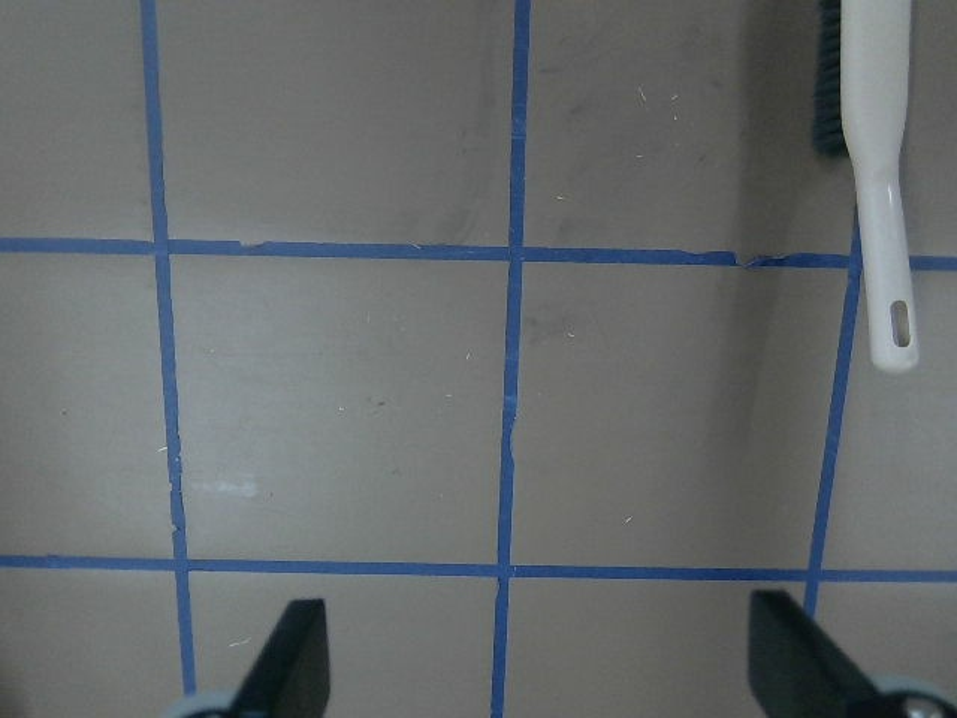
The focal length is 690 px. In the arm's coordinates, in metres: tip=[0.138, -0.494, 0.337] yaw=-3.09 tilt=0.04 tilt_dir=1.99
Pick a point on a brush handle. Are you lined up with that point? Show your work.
Brush handle: pixel (875, 26)
Where the gripper would land: (496, 377)
Gap right in the picture ~ 0.225 m
Gap up in the picture ~ 0.213 m
Picture right, in the arm's axes = (cos(yaw), sin(yaw)) = (cos(-3.09), sin(-3.09)) = (-0.999, -0.052)
Picture up, in the arm's axes = (-sin(yaw), cos(yaw)) = (0.052, -0.999)
Move = gap right * picture right + gap up * picture up = 0.225 * (-0.999, -0.052) + 0.213 * (0.052, -0.999) = (-0.214, -0.224) m
Goal = tip + move = (0.138, -0.494) + (-0.214, -0.224) = (-0.076, -0.718) m
Length of the move = sqrt((-0.214)**2 + (-0.224)**2) = 0.310 m
Lined up (within 0.02 m)? 0.310 >= 0.02, so no
